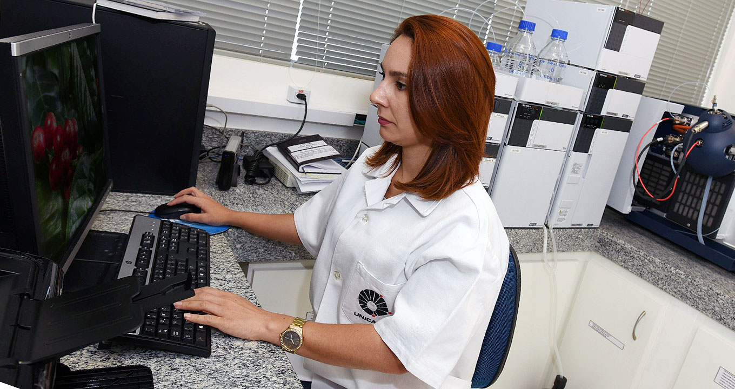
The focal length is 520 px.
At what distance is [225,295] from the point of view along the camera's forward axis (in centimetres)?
82

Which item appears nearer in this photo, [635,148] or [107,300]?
[107,300]

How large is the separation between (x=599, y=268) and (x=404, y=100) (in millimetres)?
1251

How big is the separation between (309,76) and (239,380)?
51.4 inches

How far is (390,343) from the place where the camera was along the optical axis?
2.69ft

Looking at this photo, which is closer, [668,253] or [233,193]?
[233,193]

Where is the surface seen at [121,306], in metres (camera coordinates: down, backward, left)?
(0.13, -0.60, 0.29)

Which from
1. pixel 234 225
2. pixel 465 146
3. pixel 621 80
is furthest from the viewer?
pixel 621 80

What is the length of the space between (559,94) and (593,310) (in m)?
0.79

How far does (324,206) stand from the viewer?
116cm

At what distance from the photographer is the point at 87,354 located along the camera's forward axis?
2.22ft

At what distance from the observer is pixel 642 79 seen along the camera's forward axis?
166 cm

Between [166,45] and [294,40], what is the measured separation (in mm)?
688

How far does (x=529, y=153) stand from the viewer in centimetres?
154

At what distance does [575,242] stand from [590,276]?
0.54 ft

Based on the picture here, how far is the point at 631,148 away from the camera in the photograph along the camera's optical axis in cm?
177

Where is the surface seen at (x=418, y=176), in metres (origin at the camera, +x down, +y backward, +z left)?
(-0.03, -0.94, -0.09)

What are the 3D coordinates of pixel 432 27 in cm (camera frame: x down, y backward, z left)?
(-28, -87, -11)

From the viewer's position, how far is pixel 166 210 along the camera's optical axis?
1.15 metres

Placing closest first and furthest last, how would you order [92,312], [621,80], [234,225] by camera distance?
1. [92,312]
2. [234,225]
3. [621,80]

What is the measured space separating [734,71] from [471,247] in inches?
99.8

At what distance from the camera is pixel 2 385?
426 millimetres

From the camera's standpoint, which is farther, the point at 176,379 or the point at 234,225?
the point at 234,225
